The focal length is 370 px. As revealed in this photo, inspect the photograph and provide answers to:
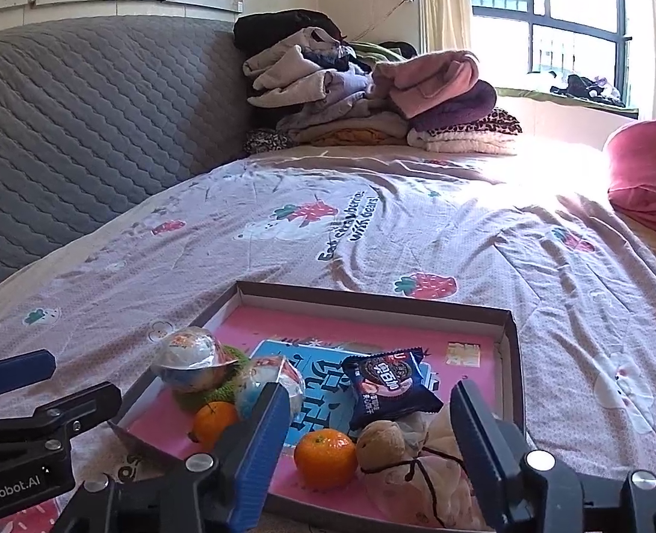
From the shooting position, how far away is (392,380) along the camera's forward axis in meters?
0.265

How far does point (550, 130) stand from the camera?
224.3 cm

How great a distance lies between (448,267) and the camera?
0.461 meters

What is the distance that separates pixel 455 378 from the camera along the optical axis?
289mm

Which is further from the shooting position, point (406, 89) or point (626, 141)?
point (406, 89)

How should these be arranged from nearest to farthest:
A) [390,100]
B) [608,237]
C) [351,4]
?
[608,237] < [390,100] < [351,4]

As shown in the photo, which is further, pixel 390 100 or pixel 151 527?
pixel 390 100

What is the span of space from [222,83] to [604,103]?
2.686 metres

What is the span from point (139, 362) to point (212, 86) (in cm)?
113.4

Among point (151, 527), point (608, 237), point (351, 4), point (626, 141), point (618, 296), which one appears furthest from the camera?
point (351, 4)

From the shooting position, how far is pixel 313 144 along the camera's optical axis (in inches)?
50.57

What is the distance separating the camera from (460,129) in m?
1.088

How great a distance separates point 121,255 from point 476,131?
1064 mm

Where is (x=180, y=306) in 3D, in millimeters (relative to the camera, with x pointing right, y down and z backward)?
(-177, 45, -414)

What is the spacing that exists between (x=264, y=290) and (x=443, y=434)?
0.270 meters

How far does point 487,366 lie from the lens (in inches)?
11.63

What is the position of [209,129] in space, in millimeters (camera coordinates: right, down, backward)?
(-418, -476, -1173)

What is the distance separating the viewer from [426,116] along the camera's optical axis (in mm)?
1091

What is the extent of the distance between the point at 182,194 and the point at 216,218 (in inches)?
8.76

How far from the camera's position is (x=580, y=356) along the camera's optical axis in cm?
28.4

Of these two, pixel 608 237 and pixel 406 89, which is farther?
pixel 406 89

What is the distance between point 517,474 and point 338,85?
1.341 m

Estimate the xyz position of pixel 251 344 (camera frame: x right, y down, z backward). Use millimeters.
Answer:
(-78, 77, -363)
